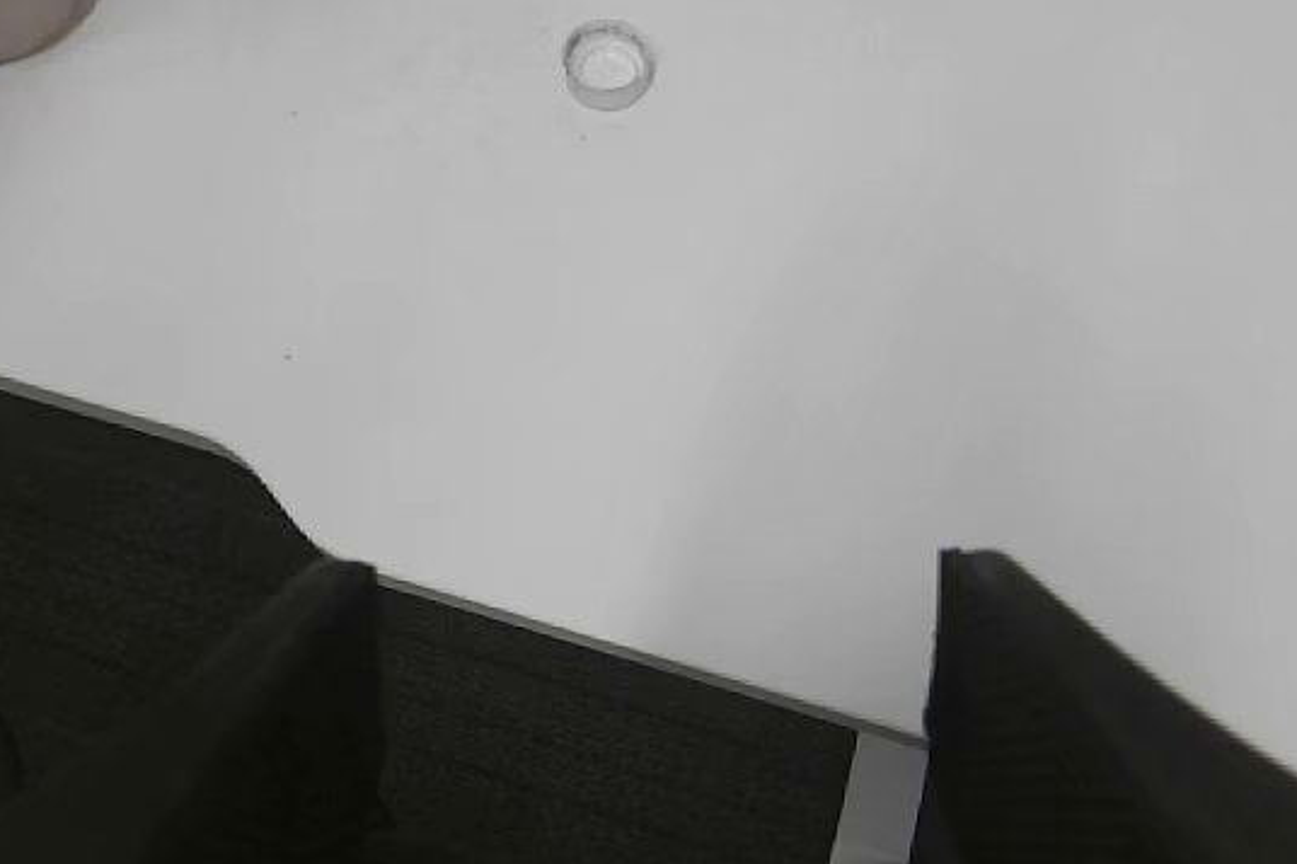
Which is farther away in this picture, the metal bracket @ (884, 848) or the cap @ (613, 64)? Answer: The metal bracket
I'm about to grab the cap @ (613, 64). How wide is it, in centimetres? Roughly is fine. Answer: 3 centimetres
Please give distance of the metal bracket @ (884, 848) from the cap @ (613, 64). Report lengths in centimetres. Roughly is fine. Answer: 72 centimetres
